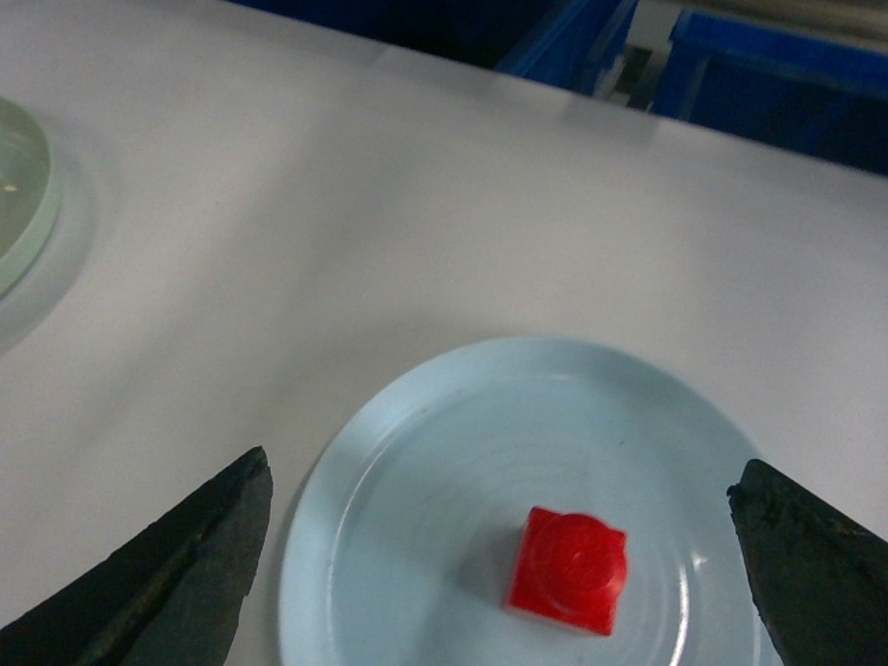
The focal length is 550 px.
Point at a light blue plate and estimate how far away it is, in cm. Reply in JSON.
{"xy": [458, 473], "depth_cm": 21.7}
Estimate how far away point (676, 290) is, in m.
0.267
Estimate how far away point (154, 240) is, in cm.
28.3
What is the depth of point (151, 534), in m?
0.074
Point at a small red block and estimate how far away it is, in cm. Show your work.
Location: (568, 569)
Endpoints: (557, 621), (587, 515)
Size in the image = √((587 - 557)² + (621 - 515)²) = 110 px
Actual size ≈ 3.2 cm
Distance = focal length × actual size / size in the image = 550 × 3.2 / 110 = 16.0 cm
